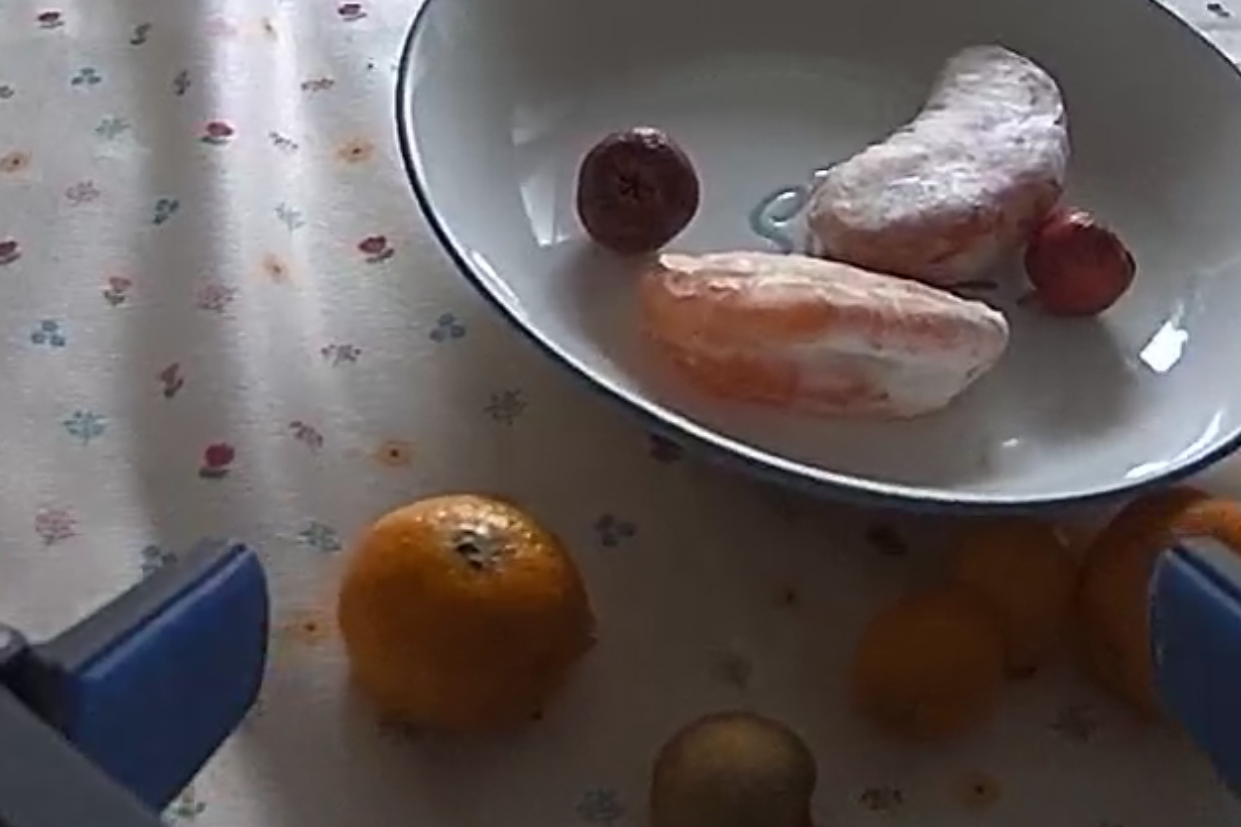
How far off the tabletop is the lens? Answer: The camera is at 22.3 cm.
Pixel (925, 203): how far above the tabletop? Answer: It's 2.3 cm up.
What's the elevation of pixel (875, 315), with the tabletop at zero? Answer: It's 2.7 cm up.
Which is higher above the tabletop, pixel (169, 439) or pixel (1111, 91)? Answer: It's pixel (1111, 91).
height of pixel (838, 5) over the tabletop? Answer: Its height is 1.9 cm.
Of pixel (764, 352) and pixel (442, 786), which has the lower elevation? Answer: It's pixel (442, 786).
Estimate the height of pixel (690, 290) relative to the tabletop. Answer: It's 2.3 cm up.
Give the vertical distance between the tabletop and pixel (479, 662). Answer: Its height is 2.2 cm.
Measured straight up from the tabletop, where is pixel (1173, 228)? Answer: It's 1.6 cm up.
